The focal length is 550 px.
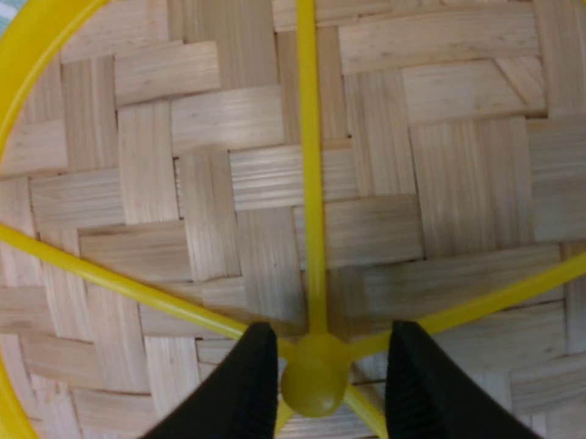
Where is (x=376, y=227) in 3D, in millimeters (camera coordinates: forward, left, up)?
(121, -19, -2)

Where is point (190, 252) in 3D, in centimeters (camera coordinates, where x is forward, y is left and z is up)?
(13.2, 2.4, -0.8)

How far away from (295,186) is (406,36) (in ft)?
0.13

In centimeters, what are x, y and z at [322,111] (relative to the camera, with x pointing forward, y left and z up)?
(12.2, -0.7, 2.4)

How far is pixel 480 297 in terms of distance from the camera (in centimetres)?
12.2

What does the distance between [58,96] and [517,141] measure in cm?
10.9

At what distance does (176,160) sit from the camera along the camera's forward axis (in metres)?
0.13

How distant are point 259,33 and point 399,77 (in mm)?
33

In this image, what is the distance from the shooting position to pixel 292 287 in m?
0.13

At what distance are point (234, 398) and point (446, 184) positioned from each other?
0.07 meters

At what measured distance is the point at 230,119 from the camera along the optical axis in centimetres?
12.6

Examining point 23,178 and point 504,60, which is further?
point 23,178

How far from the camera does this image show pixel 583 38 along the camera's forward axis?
119 millimetres

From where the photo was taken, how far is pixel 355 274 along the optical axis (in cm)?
12.3

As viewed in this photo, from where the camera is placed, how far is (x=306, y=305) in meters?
0.13

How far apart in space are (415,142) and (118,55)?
7.3cm

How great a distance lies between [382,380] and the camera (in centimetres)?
12.6

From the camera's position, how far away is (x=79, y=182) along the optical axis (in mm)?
139

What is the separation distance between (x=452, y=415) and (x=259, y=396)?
0.106ft
